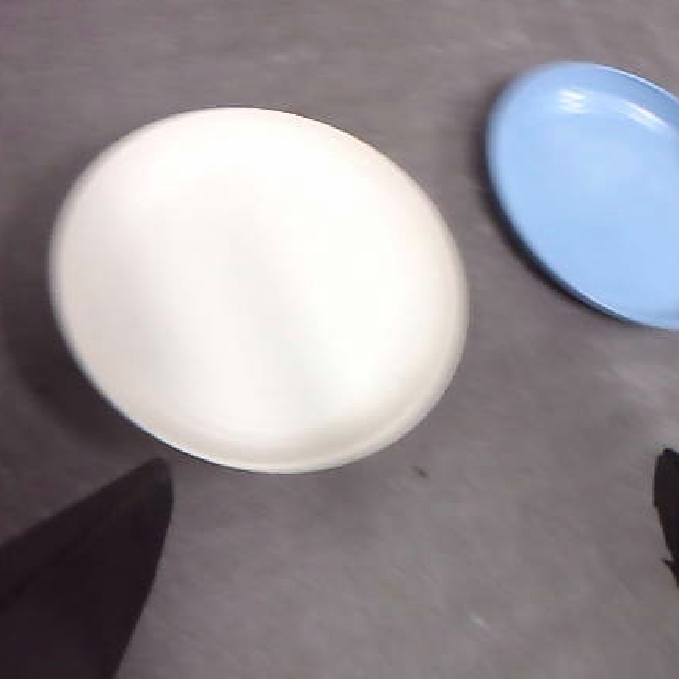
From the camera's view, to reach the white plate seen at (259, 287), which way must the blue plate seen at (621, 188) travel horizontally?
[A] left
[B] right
[A]
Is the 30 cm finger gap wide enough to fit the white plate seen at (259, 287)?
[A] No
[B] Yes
[B]
